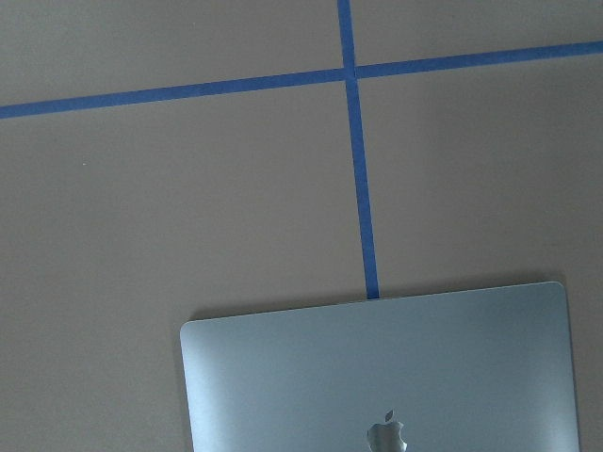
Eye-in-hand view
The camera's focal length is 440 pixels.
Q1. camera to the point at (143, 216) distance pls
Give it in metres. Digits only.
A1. 0.360

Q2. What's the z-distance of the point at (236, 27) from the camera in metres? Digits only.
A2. 0.353

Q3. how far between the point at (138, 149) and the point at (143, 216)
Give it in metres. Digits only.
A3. 0.055

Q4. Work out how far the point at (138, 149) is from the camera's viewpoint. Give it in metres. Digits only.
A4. 0.358

